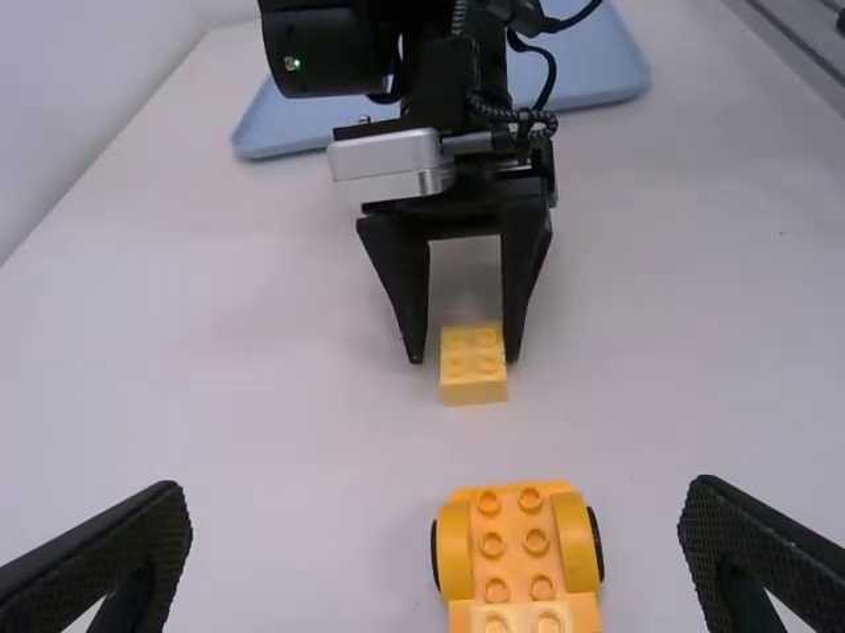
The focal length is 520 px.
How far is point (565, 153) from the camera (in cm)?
39.1
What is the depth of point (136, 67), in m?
0.645
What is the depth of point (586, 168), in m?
0.374
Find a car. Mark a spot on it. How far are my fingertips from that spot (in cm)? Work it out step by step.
Where the fingertips would meet: pixel (436, 508), depth ≈ 9.5 cm
Car: pixel (515, 554), depth ≈ 18.8 cm
Ahead = object depth − fingertip depth = 18.8 − 9.5 = 9.3 cm
Right of the fingertips ≈ 2.9 cm
Down from the fingertips ≈ 5.1 cm
Distance = √(ahead² + right² + down²) = √(9.3² + 2.9² + 5.1²) = 11.0 cm
